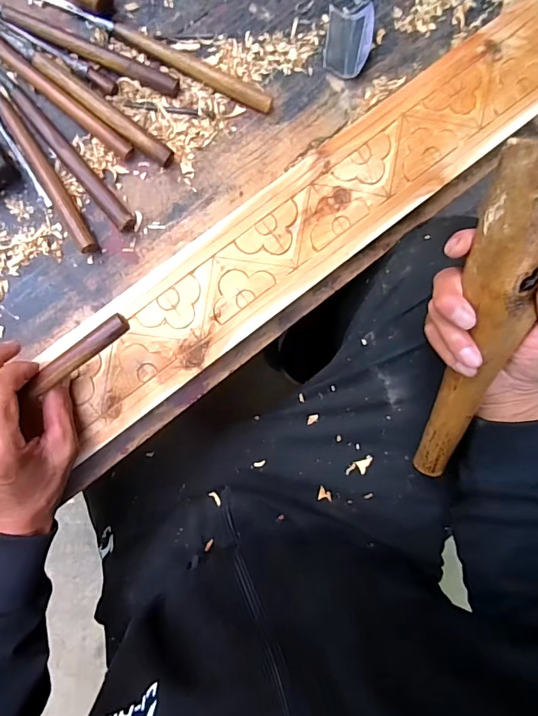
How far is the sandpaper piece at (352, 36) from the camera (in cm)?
43.5
